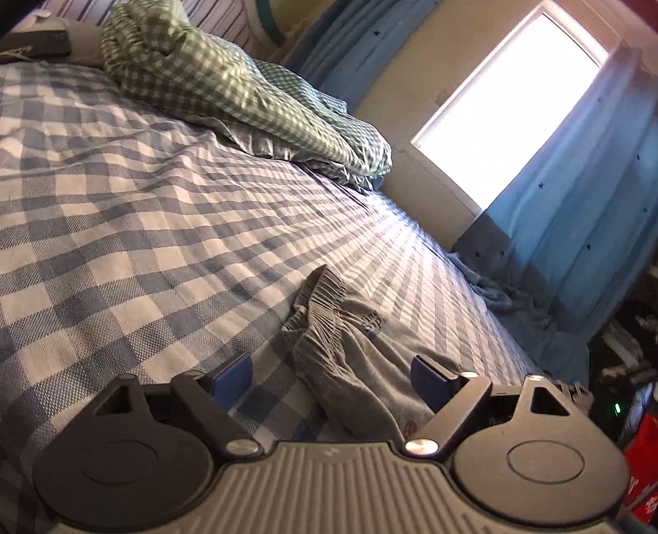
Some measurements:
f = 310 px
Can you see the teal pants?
no
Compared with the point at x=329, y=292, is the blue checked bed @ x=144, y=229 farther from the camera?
no
